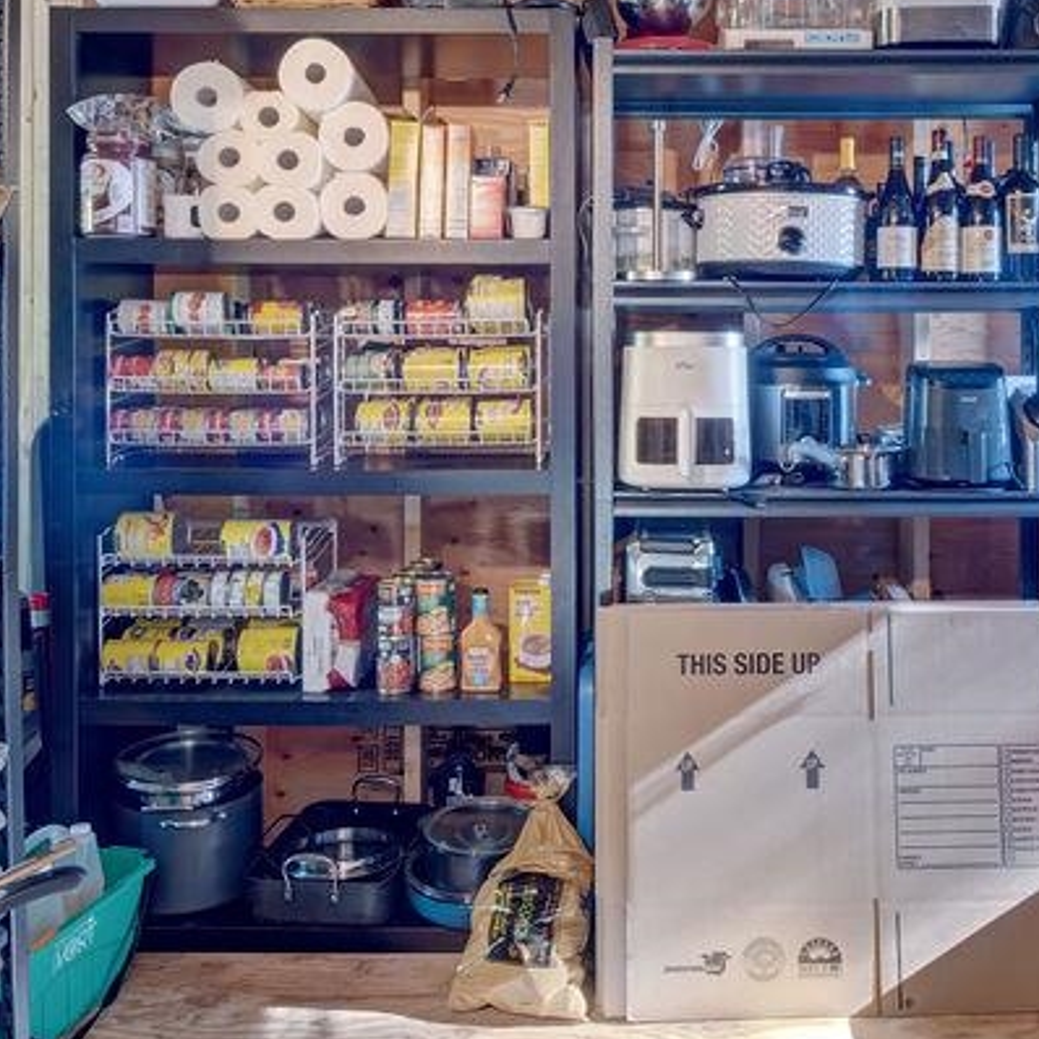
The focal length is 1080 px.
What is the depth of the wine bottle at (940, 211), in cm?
216.2
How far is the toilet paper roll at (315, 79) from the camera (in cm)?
218.5
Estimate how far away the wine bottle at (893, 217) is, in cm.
216.2
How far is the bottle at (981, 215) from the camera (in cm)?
217.0
